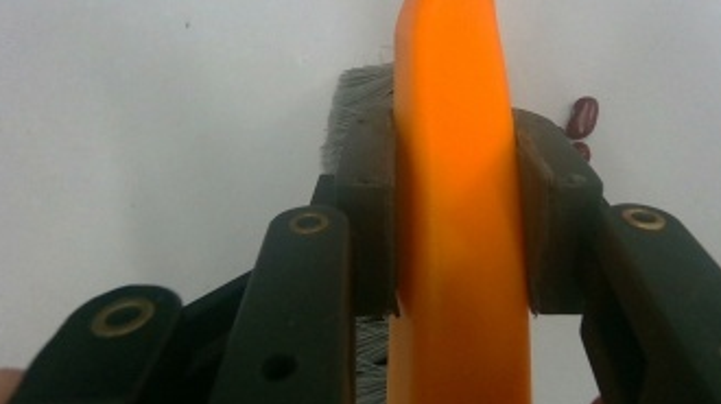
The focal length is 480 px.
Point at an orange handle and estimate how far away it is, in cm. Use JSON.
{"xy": [457, 112], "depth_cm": 9.3}
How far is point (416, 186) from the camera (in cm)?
8.9
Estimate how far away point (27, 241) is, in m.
0.14
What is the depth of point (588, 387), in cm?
13.1
